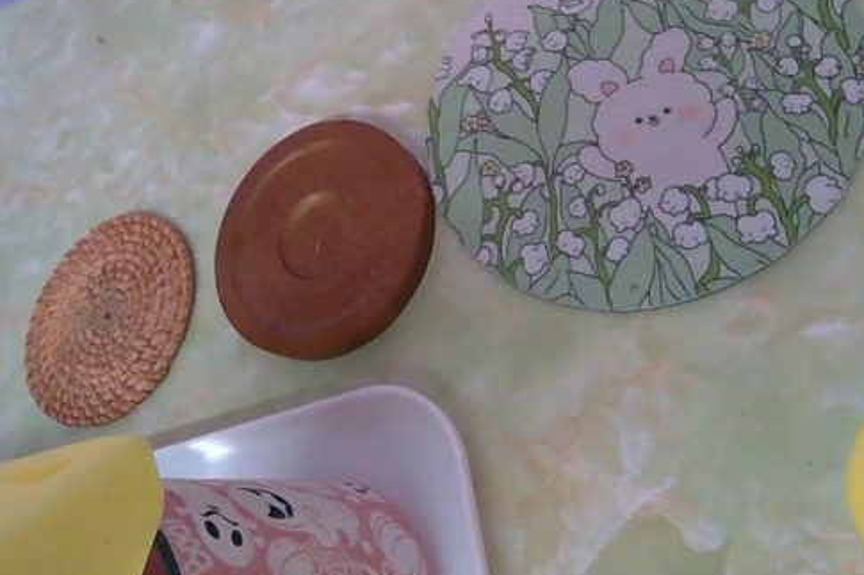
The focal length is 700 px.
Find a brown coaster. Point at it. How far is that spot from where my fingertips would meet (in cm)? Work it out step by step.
Where the fingertips would meet: at (502, 461), depth ≈ 9.3 cm
Brown coaster: at (114, 303), depth ≈ 34.5 cm
Ahead = object depth - fingertip depth = 34.5 - 9.3 = 25.2 cm
Right of the fingertips ≈ -18.9 cm
Down from the fingertips ≈ 2.0 cm
Distance = sqrt(ahead^2 + right^2 + down^2) = sqrt(25.2^2 + (-18.9)^2 + 2.0^2) = 31.6 cm
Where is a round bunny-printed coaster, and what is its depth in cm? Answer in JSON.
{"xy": [652, 109], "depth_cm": 27.8}
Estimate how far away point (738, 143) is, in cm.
25.9
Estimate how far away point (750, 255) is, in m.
0.24
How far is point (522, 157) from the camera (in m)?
0.29
